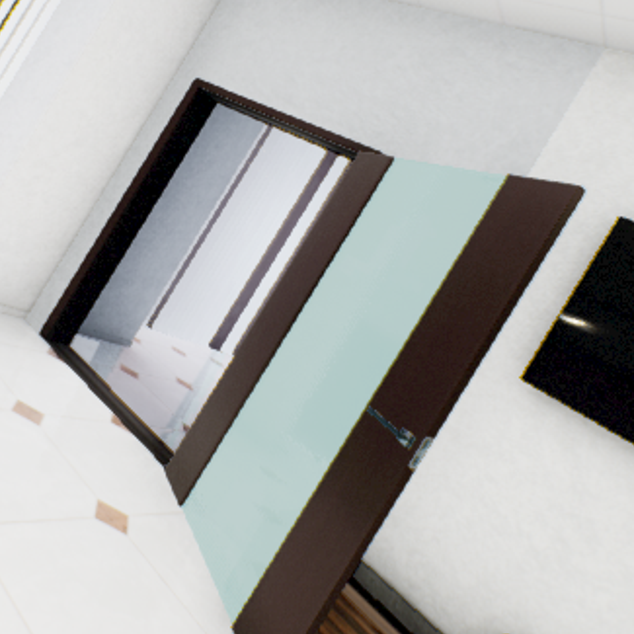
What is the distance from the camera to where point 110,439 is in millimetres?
3431

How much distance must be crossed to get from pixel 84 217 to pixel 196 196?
1088 mm

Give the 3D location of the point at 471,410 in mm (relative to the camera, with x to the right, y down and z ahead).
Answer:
(655, 387, 3044)

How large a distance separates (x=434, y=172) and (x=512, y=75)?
0.63 meters

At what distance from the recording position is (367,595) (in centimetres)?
278

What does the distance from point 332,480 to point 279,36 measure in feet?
9.26

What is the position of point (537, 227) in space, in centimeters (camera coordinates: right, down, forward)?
(75, -33, 233)

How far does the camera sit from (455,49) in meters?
3.41

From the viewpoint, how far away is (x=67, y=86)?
3592 mm

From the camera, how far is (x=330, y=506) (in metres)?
2.51

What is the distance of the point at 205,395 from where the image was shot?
218 inches

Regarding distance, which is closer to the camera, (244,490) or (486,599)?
(486,599)

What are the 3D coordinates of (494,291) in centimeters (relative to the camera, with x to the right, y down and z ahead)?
(61, -11, 236)

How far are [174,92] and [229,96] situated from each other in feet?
1.69

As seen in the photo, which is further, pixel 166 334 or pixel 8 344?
pixel 166 334

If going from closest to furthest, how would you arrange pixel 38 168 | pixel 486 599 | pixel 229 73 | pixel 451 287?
pixel 451 287, pixel 486 599, pixel 38 168, pixel 229 73

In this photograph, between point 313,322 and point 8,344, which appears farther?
point 8,344

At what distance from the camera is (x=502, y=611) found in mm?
2863

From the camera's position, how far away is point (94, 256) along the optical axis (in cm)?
413

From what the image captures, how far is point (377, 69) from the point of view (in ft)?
11.7

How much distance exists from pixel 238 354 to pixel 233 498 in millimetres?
734

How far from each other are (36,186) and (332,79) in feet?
6.67

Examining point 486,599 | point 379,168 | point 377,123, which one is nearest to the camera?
point 486,599
